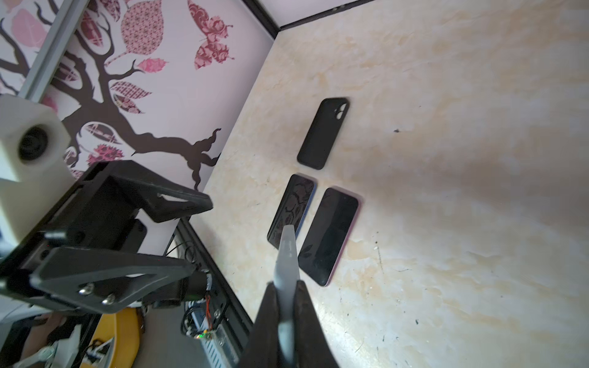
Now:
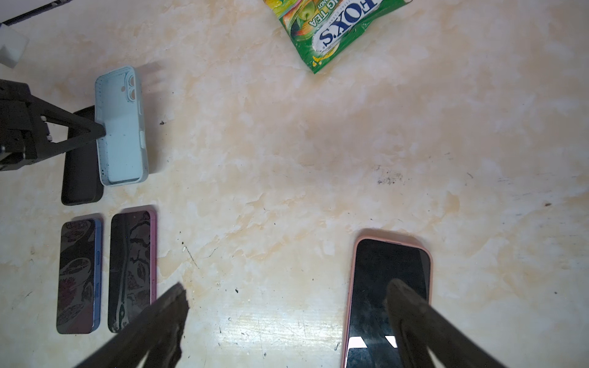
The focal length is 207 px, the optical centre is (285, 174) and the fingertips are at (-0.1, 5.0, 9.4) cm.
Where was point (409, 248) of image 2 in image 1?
out of view
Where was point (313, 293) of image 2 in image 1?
out of view
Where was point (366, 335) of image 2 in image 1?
out of view
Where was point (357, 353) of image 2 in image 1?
out of view
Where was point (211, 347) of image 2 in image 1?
[369, 344]
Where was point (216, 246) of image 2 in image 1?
[410, 267]
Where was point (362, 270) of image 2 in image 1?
out of view
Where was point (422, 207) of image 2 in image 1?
out of view
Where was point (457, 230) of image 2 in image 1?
out of view
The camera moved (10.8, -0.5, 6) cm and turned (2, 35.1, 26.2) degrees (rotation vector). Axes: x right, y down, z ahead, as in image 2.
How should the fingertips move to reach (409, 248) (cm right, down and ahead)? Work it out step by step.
In image 1: out of view, so can't triangulate
Depth ≈ 20.6 cm
Right of the camera ≈ 12.4 cm
Down from the camera ≈ 6.9 cm
Offset = (right, down, depth) - fingertips = (12.4, 6.9, 20.6) - (-0.1, 5.0, 9.4) = (12.5, 1.9, 11.2) cm
Between the fingers? no
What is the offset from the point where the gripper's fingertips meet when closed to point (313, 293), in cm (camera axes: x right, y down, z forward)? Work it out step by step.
In image 1: out of view, so can't triangulate
Depth ≈ 23.0 cm
Right of the camera ≈ 3.1 cm
Down from the camera ≈ 12.5 cm
Offset = (right, down, depth) - fingertips = (3.1, 12.5, 23.0) - (-0.1, 5.0, 9.4) = (3.2, 7.5, 13.6) cm
Between the fingers? no
